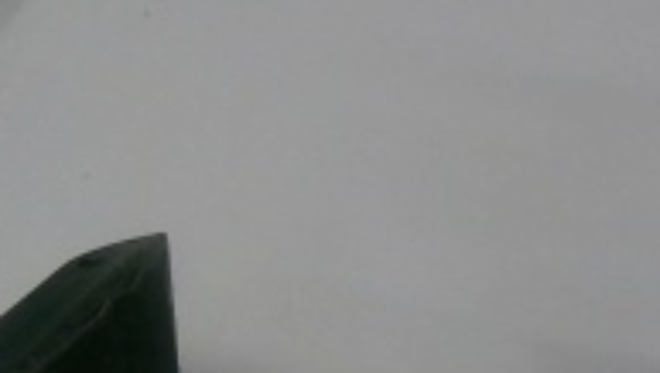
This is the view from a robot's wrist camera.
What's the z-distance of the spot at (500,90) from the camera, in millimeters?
213 mm
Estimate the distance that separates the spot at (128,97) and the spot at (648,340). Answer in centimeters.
14 cm
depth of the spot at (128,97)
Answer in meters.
0.21 m
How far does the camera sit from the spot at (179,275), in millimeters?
161 mm
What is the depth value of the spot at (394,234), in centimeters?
17 cm
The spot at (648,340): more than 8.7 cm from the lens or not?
yes
